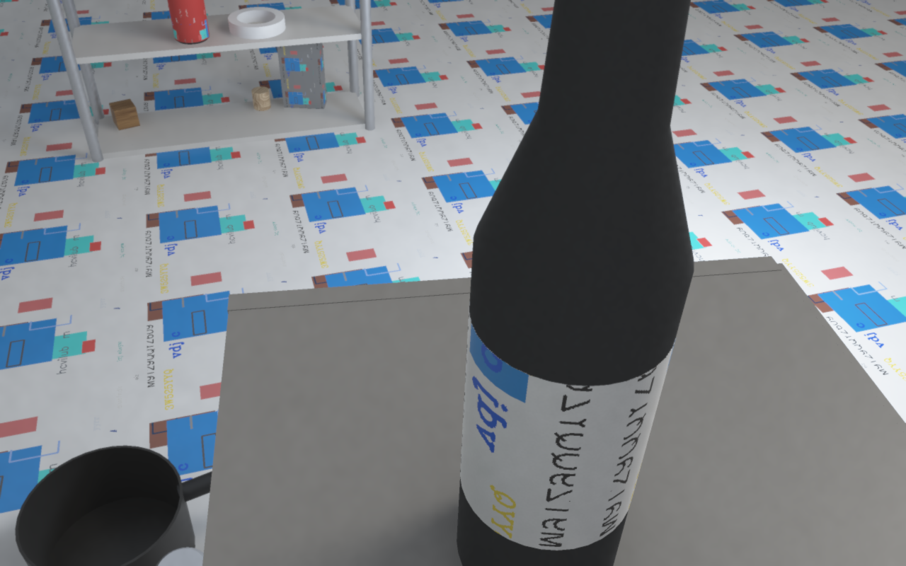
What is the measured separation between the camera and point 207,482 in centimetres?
89.2

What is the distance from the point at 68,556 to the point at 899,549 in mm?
892

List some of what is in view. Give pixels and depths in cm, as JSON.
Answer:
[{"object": "pot", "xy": [108, 511], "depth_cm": 96.9}]

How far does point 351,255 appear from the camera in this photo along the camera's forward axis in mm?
1390

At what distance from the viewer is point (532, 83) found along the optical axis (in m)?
1.958

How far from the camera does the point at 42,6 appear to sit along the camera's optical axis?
89.04 inches

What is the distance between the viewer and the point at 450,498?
0.319 metres

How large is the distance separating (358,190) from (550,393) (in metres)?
1.373

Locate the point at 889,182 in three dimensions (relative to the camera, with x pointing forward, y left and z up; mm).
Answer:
(1635, -889, 204)

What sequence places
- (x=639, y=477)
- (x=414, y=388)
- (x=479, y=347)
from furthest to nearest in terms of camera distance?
(x=414, y=388) > (x=639, y=477) > (x=479, y=347)

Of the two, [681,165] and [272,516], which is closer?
[272,516]

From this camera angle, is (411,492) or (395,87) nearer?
(411,492)

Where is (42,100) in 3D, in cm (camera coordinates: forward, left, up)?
(181.3, 92.8, 41.3)

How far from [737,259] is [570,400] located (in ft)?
0.893

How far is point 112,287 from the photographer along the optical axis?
4.279 ft

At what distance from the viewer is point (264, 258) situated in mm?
1377

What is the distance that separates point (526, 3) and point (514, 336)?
2.346m

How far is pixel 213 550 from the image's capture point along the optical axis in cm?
29.8
